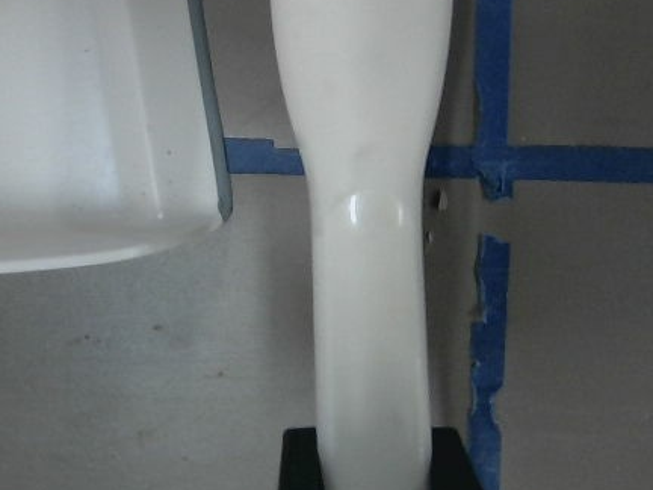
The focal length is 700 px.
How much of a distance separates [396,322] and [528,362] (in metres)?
0.085

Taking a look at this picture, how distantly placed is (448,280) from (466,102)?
0.172 feet

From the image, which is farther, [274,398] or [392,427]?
[274,398]

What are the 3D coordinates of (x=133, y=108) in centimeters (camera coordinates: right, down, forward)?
(-5.6, -4.0, 20.4)

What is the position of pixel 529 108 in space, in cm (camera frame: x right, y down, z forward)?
(5.9, -3.9, 20.2)

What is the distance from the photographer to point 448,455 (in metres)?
0.145

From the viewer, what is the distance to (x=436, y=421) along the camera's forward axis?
0.705 ft

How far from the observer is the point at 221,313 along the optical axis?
8.33 inches

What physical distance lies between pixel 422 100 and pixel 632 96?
0.286 feet

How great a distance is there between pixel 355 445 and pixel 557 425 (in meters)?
0.098

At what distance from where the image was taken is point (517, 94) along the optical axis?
20.2 cm

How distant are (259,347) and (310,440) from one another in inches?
2.55

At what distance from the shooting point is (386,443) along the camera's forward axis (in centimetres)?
14.0

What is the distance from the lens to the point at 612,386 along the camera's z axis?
8.34 inches

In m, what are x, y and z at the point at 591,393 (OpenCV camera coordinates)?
(0.079, 0.044, 0.212)

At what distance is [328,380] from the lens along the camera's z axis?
0.472 ft

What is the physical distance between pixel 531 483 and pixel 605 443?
2.5 cm

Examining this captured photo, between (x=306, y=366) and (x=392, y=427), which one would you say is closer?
(x=392, y=427)

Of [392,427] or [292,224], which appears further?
[292,224]

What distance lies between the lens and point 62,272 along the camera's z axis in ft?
0.693

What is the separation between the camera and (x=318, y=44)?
0.474 feet
